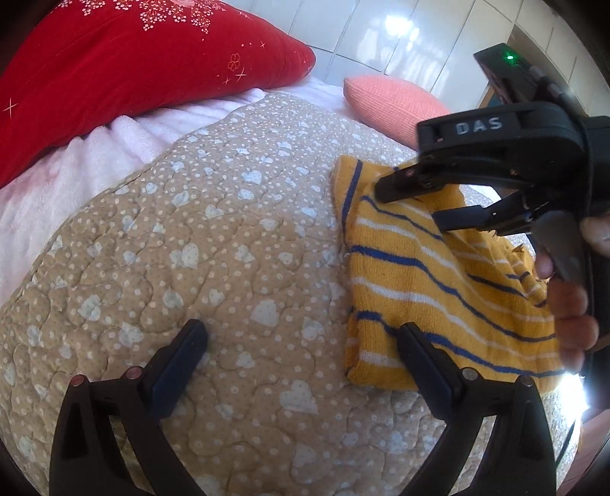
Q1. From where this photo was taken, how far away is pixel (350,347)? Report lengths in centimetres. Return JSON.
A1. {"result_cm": 11.7}

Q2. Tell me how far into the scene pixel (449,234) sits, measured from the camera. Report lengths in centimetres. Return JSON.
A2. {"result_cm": 18.2}

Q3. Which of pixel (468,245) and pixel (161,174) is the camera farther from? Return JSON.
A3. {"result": "pixel (468,245)"}

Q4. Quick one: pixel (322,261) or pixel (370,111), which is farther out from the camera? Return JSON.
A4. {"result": "pixel (370,111)"}

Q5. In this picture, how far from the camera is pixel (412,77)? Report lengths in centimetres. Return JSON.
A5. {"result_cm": 137.4}

